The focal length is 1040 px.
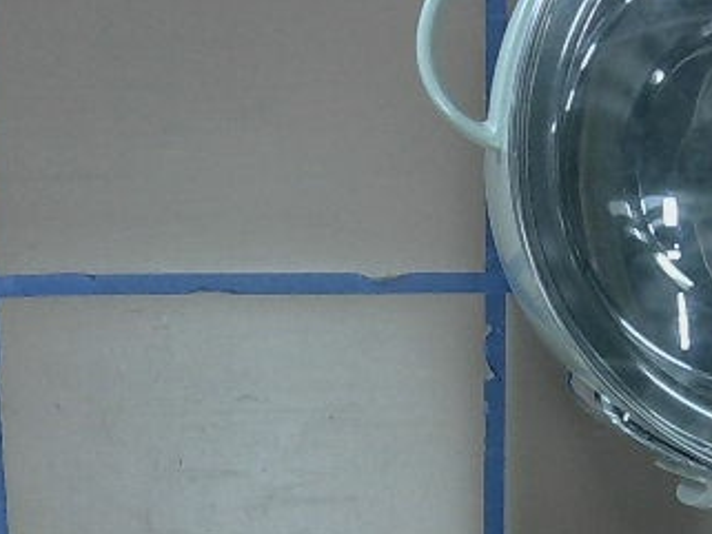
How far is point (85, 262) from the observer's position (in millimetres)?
506

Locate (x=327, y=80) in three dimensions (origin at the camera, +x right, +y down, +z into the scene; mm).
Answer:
(-12, -85, 489)

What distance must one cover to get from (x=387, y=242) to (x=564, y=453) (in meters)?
0.132

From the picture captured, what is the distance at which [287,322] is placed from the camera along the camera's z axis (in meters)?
0.498

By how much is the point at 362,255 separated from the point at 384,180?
36 millimetres

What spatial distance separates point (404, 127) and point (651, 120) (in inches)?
4.68

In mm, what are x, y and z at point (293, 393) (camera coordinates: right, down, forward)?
(-29, 60, 500)

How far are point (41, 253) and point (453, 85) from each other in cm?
20.7

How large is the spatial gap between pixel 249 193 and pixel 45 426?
149 mm

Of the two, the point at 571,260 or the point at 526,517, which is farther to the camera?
the point at 526,517

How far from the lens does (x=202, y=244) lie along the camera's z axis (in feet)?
1.640

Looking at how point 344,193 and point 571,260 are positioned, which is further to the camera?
point 344,193

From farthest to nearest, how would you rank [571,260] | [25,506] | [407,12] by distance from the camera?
[25,506] → [407,12] → [571,260]

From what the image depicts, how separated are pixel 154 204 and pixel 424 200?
0.411 ft

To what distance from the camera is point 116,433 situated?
510mm

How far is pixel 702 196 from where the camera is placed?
423 millimetres

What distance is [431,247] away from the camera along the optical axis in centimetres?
48.8

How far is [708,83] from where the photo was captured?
413 millimetres

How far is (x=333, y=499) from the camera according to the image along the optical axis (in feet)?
1.642

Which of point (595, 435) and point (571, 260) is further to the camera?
point (595, 435)

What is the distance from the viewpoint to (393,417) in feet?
1.624

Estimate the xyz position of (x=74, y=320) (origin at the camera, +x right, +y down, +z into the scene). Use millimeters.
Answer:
(-131, 26, 508)

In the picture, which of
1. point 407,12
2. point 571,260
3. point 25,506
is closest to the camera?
point 571,260
